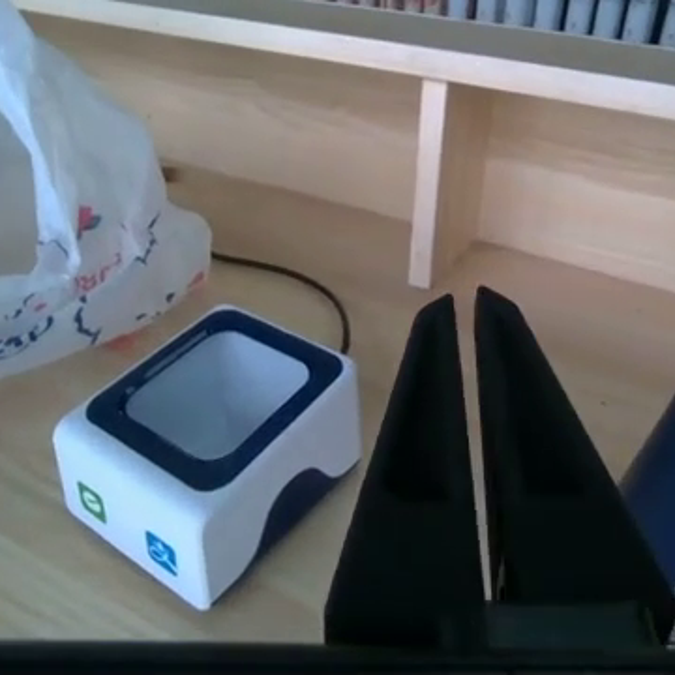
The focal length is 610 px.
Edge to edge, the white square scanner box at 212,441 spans 4.7 inches.
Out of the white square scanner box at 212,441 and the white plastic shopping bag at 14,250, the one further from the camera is the white plastic shopping bag.
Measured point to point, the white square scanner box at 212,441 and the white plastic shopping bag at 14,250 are 12.7 inches apart.
